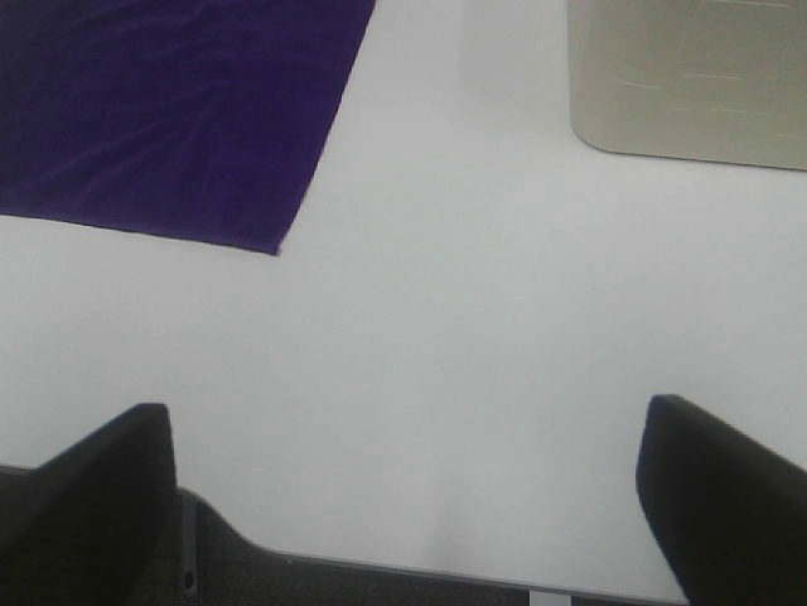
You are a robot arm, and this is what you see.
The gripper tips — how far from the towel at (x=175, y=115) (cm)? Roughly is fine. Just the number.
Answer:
43
